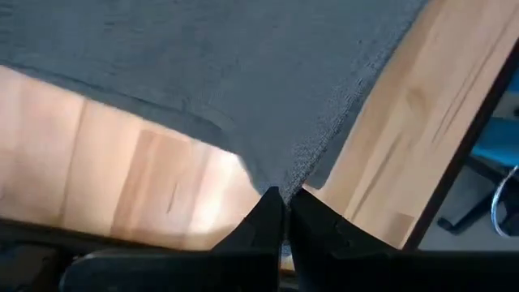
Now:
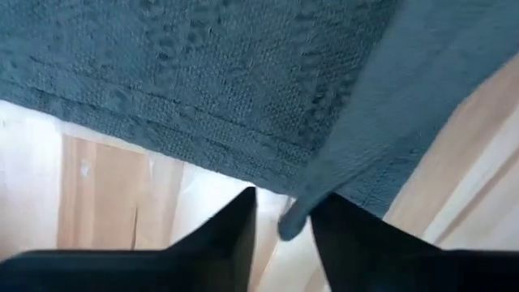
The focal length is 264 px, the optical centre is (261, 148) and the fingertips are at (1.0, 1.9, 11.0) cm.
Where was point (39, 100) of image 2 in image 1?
[134, 105]
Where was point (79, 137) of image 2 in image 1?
[150, 131]
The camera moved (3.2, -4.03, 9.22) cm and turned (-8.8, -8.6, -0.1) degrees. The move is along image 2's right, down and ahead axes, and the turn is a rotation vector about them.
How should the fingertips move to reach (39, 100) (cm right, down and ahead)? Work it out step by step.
Same point in image 1: (134, 105)
Lens distortion: small
Corrected for the turn = (134, 105) rotated by (8.8, 8.6, 0.1) degrees = (176, 66)
Shift in x = 176 - 39 = 137 px
Pixels from centre = 176 - 261 = -85 px
Depth = (focal length * move right - pixels from centre * move ahead) / shift = (264 * 3.2 - (-85) * 9.22) / 137 = (844.8 - (-783.7)) / 137 = 1628.5 / 137 = 11.9 cm
Right of the camera: about -10.2 cm
Down from the camera: about -2.2 cm
From the fingertips = (right, down, depth) - fingertips = (-10.2, -2.2, 11.9) - (1.0, 1.9, 11.0) = (-11.2, -4.1, 0.9) cm
Between the fingers? no
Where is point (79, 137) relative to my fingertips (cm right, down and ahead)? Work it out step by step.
Same point in image 1: (150, 131)
Lens distortion: small
Corrected for the turn = (150, 131) rotated by (8.8, 8.6, 0.1) degrees = (192, 91)
Shift in x = 192 - 79 = 113 px
Pixels from centre = 192 - 261 = -69 px
Depth = (focal length * move right - pixels from centre * move ahead) / shift = (264 * 3.2 - (-69) * 9.22) / 113 = (844.8 - (-636.18)) / 113 = 1480.98 / 113 = 13.1 cm
Right of the camera: about -9.2 cm
Down from the camera: about -0.6 cm
From the fingertips = (right, down, depth) - fingertips = (-9.2, -0.6, 13.1) - (1.0, 1.9, 11.0) = (-10.2, -2.5, 2.1) cm
Between the fingers? no
